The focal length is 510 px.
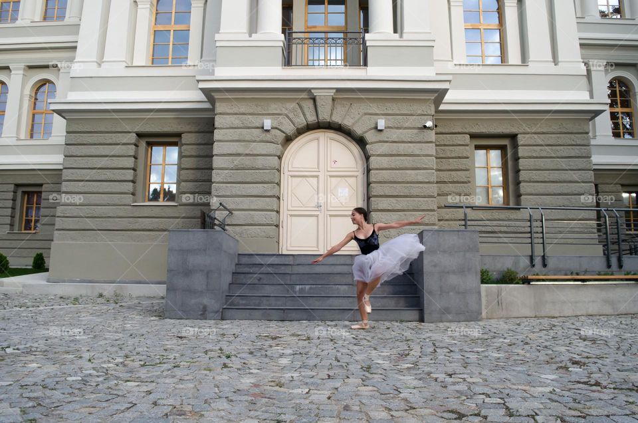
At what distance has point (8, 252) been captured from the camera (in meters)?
21.6

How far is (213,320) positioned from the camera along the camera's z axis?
913 cm

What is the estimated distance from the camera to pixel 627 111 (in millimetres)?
19734

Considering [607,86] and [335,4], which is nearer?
[335,4]

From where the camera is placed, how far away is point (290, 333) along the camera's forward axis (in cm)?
766

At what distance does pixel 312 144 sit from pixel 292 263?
4.08 metres

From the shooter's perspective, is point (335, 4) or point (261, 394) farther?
point (335, 4)

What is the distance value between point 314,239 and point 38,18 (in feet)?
56.9

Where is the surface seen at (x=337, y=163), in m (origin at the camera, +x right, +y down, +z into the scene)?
(0.50, -1.31, 13.91)

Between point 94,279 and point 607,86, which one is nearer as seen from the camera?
point 94,279

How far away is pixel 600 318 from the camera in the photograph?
940cm

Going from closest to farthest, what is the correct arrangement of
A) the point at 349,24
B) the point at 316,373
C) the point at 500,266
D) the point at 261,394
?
1. the point at 261,394
2. the point at 316,373
3. the point at 500,266
4. the point at 349,24

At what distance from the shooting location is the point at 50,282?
14141mm

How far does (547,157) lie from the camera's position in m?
14.8

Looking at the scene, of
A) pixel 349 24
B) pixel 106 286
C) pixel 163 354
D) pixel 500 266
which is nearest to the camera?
pixel 163 354

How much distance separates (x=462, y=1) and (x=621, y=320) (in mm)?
11041

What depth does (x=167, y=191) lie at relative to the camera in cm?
1535

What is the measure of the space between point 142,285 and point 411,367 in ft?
32.9

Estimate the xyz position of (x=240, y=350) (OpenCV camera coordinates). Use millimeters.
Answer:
(-955, 1703, 6191)

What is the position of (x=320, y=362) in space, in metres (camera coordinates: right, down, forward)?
(0.02, 1.65, 5.53)

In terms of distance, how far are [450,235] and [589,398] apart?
5.38 metres

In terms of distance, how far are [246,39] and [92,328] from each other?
8970 mm

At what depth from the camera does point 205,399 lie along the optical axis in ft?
13.3
